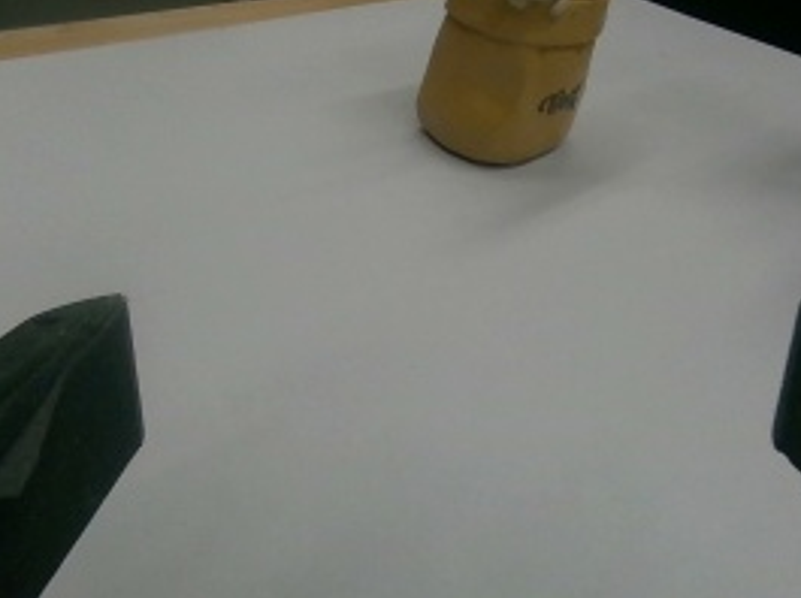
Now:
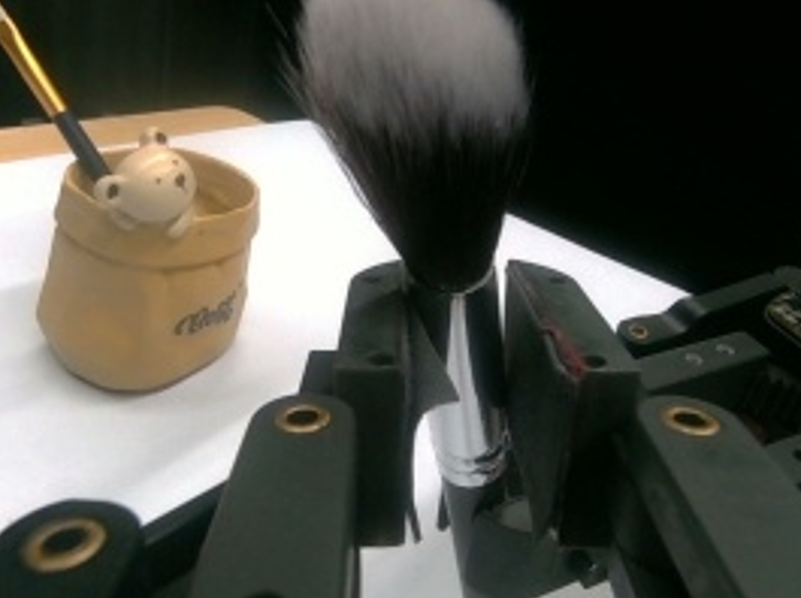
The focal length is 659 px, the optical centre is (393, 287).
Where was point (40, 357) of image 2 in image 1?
[417, 139]
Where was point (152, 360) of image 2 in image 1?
[518, 134]
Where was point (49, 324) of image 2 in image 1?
[428, 108]
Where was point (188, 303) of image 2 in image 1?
[552, 83]
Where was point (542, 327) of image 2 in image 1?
on the gripper
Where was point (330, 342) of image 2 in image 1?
[648, 146]
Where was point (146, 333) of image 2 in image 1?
[517, 108]
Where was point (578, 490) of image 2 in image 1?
on the gripper
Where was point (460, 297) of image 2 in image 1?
moved
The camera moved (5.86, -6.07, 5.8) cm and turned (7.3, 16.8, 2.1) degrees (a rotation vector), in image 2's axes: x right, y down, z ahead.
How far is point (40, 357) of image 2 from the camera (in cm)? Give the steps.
Same point in image 1: (417, 139)
Lens distortion: small
With the camera's turn undone = (417, 139) rotated by (-7.3, -16.8, -2.1) degrees = (217, 225)
Parallax in x = 217 - 40 = 177 px
Pixels from centre = 217 - 393 = -176 px
Depth = (focal length × move right - pixels from centre × move ahead) / parallax = (659 × 5.86 - (-176) × 5.8) / 177 = (3861.74 - (-1020.8)) / 177 = 4882.54 / 177 = 27.6 cm
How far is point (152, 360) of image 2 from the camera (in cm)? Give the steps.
Same point in image 1: (518, 134)
Lens distortion: small
With the camera's turn undone = (518, 134) rotated by (-7.3, -16.8, -2.1) degrees = (318, 221)
Parallax in x = 318 - 152 = 166 px
Pixels from centre = 318 - 393 = -75 px
Depth = (focal length × move right - pixels from centre × move ahead) / parallax = (659 × 5.86 - (-75) × 5.8) / 166 = (3861.74 - (-435)) / 166 = 4296.74 / 166 = 25.9 cm
